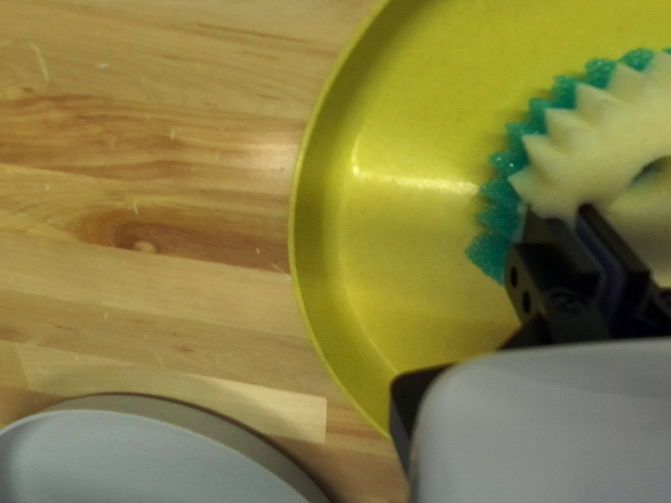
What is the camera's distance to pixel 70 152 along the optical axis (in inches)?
8.70

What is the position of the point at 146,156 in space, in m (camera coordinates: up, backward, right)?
(0.041, -0.215, -0.080)

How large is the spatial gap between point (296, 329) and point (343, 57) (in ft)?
0.44

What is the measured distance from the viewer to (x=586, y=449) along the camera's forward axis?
62 mm

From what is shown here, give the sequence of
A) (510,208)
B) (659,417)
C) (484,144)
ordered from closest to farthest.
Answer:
(659,417) → (510,208) → (484,144)

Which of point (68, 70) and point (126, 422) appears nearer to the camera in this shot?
point (68, 70)

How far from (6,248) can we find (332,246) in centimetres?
16.9

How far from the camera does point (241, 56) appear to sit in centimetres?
18.7

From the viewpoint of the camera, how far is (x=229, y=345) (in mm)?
255

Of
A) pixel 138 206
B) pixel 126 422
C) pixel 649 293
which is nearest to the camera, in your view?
pixel 649 293

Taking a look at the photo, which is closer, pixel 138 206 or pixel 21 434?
pixel 138 206

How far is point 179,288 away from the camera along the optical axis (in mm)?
244

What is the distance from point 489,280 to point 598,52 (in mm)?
93

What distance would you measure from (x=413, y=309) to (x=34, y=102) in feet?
0.60

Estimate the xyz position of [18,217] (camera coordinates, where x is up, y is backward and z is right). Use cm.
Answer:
(1.6, -24.4, -15.1)

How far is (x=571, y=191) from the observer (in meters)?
0.14

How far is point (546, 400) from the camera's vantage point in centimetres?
6.9

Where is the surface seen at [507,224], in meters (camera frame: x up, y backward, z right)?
(0.009, -0.160, 0.057)

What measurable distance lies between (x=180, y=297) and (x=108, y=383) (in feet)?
0.27

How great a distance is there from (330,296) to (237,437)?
105mm

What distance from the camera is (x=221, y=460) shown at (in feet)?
0.96

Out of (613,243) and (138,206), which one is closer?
(613,243)

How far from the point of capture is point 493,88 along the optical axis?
0.562 ft
